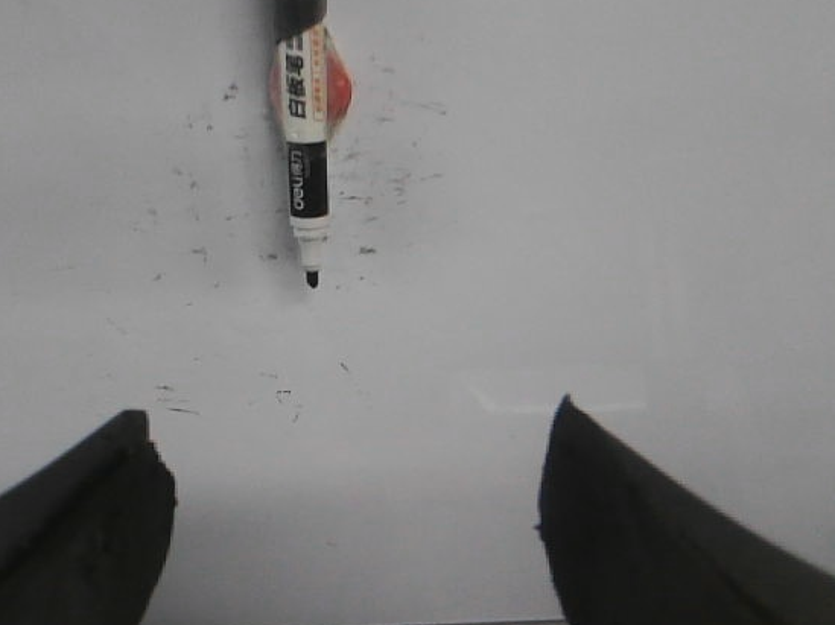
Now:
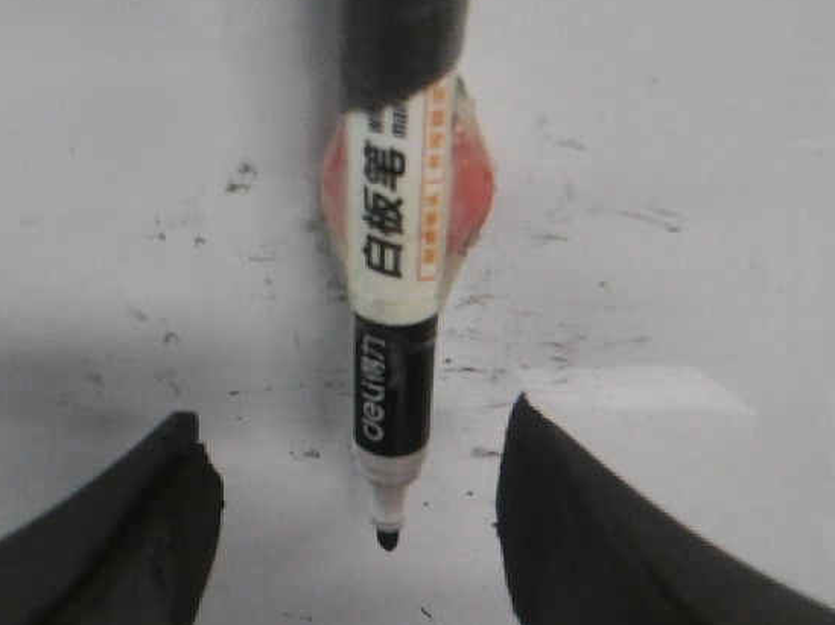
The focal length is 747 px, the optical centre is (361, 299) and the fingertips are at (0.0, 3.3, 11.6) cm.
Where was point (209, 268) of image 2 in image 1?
[214, 143]
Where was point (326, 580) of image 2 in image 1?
[284, 346]
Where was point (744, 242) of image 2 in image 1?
[479, 118]
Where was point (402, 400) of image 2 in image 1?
[311, 185]
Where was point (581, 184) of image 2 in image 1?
[396, 90]
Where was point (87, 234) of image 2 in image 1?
[152, 125]
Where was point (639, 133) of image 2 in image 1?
[419, 63]
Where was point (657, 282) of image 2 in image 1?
[441, 142]
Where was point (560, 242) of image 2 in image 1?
[390, 122]
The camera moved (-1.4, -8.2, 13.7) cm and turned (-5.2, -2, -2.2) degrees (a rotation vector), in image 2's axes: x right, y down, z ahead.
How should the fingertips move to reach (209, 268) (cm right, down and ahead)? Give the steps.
Same point in image 1: (214, 143)
Lens distortion: small
With the camera's turn undone = (214, 143) rotated by (5.2, 2, 2.2) degrees = (245, 67)
Disparity in y = 67 - 268 = -201 px
Pixels from centre = 67 - 299 = -232 px
Depth = (focal length * move down - pixels from centre * move ahead) / disparity = (747 * (-8.2) - (-232) * 13.7) / (-201) = (-6125.4 - (-3178.4)) / (-201) = -2947 / (-201) = 14.7 cm
Right of the camera = (x - centre x) * depth / focal length = (209 - 361) * 14.7 / 747 = -3.0 cm
Down from the camera = (y - centre y) * depth / focal length = (268 - 299) * 14.7 / 747 = -0.6 cm
Offset = (right, down, depth) - fingertips = (-3.0, -0.6, 14.7) - (0.0, 3.3, 11.6) = (-3.0, -3.9, 3.1) cm
Would the fingertips close on that exact spot? no
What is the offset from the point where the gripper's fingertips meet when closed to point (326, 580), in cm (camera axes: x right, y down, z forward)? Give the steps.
Same point in image 1: (284, 346)
Lens distortion: small
With the camera's turn undone = (284, 346) rotated by (5.2, 2, 2.2) degrees = (310, 276)
Disparity in y = 276 - 580 = -304 px
Pixels from centre = 276 - 299 = -23 px
Depth = (focal length * move down - pixels from centre * move ahead) / disparity = (747 * (-8.2) - (-23) * 13.7) / (-304) = (-6125.4 - (-315.1)) / (-304) = -5810.3 / (-304) = 19.1 cm
Right of the camera = (x - centre x) * depth / focal length = (326 - 361) * 19.1 / 747 = -0.9 cm
Down from the camera = (y - centre y) * depth / focal length = (580 - 299) * 19.1 / 747 = 7.2 cm
Offset = (right, down, depth) - fingertips = (-0.9, 7.2, 19.1) - (0.0, 3.3, 11.6) = (-0.9, 3.9, 7.5) cm
Would the fingertips close on that exact spot? no
